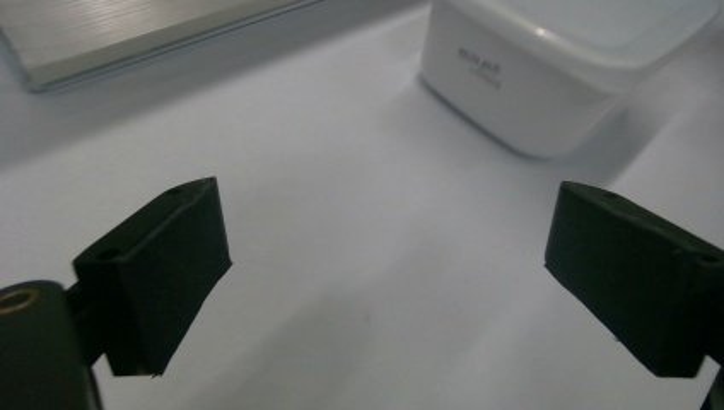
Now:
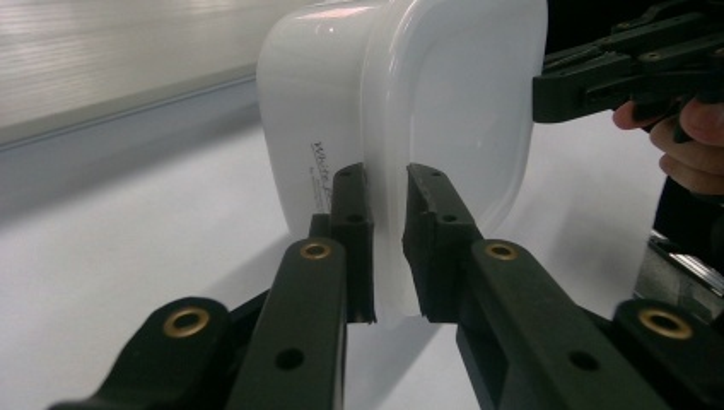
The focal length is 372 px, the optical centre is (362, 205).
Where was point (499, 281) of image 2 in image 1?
on the gripper
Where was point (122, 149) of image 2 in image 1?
[307, 27]
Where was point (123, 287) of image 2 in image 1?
[330, 109]
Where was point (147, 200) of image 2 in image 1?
[333, 58]
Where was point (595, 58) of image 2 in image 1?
out of view
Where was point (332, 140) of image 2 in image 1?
out of view
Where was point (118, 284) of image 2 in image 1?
[326, 107]
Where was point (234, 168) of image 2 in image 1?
[393, 38]
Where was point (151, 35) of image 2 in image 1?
out of view
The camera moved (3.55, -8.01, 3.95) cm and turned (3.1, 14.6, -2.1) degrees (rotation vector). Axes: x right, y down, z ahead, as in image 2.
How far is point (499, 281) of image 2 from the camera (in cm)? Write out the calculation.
Same point in image 1: it moves with the camera, so can't triangulate
Estimated depth ≈ 6.6 cm
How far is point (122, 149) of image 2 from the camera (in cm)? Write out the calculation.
Same point in image 1: (307, 27)
Lens distortion: small
With the camera's turn undone = (307, 27) rotated by (-3.1, -14.6, 2.1) degrees = (214, 36)
Shift in y = 36 − 149 = -113 px
Pixels from centre = 36 − 205 = -169 px
Depth = (focal length × move down − pixels from centre × move ahead) ÷ shift = (372 × (-8.01) − (-169) × 3.95) ÷ (-113) = (-2979.72 − (-667.55)) ÷ (-113) = -2312.17 ÷ (-113) = 20.5 cm
